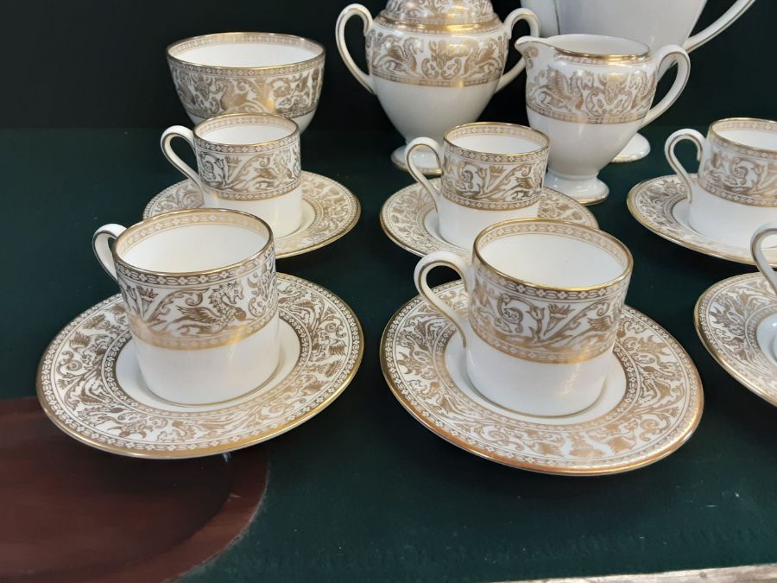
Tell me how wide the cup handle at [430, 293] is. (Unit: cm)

Around 2.2 centimetres.

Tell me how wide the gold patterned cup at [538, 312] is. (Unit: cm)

Around 6.2 centimetres.

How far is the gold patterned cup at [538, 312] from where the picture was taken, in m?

Around 0.332 metres.

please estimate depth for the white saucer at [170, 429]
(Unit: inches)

Around 13.2 inches.

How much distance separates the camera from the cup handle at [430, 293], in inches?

Around 14.7 inches.

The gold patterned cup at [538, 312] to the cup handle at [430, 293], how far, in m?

Around 0.054 metres.

